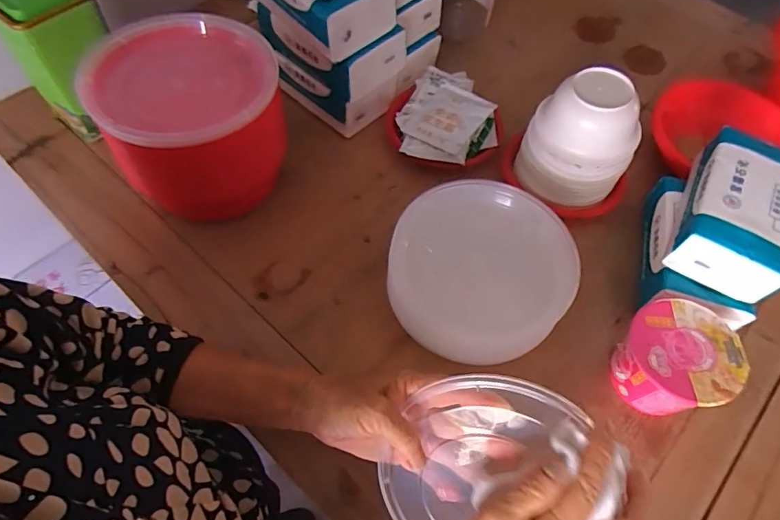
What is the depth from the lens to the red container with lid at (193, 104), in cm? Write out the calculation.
Opposite edges: (77, 95), (281, 96)
Physical span across the view ≈ 21.1 cm
Apparent span = sqrt((281 - 77)^2 + (96 - 95)^2) = 204 px
Focal length ≈ 490 px
Depth = focal length * physical span / apparent span = 490 * 21.1 / 204 = 50.7 cm
